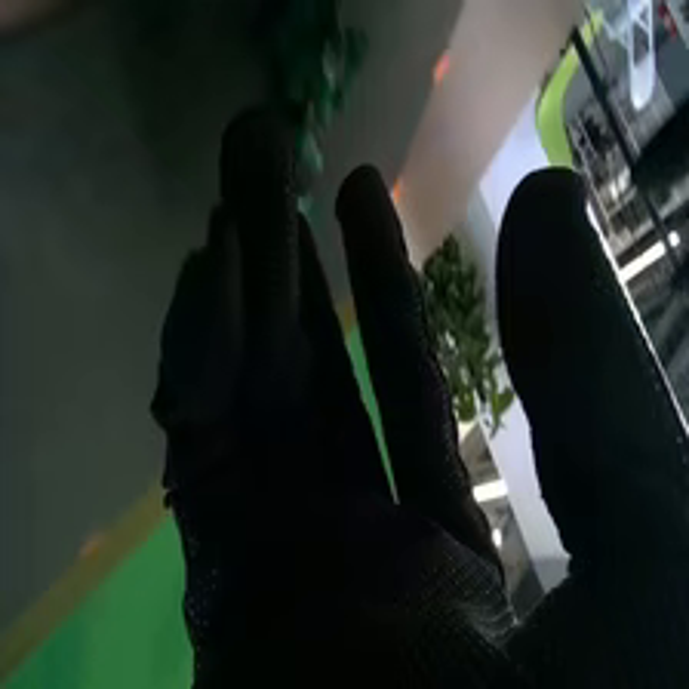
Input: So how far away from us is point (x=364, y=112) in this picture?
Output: Roughly 8.1 in from the viewpoint.
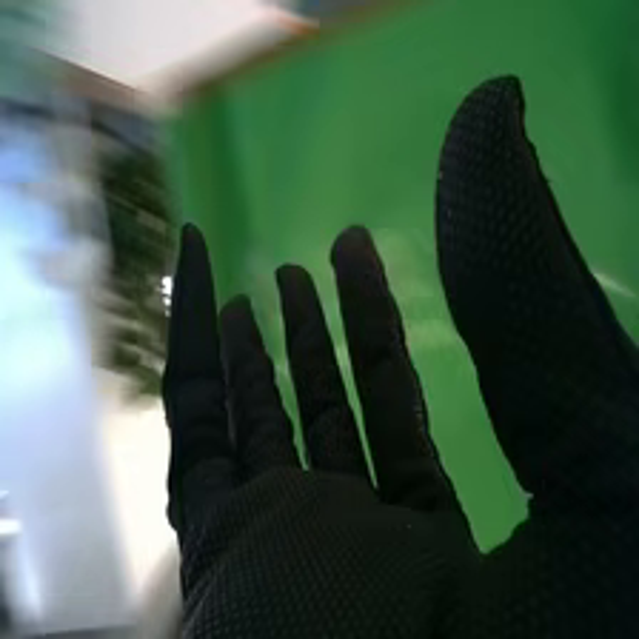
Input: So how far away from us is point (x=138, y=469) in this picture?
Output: Roughly 106.5 in from the viewpoint.
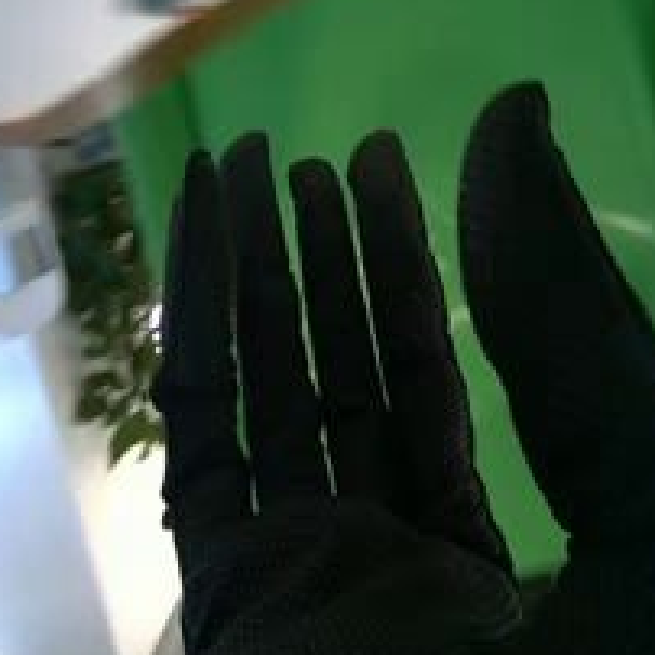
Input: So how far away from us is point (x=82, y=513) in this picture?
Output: Roughly 99.0 in from the viewpoint.
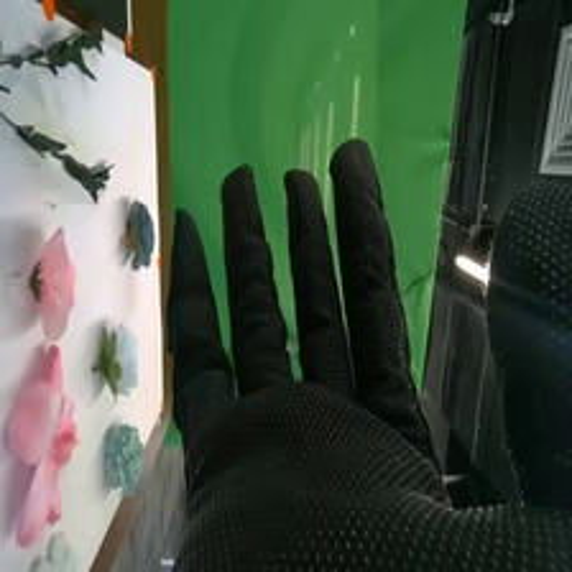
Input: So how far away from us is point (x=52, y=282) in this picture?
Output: Roughly 9.3 in from the viewpoint.
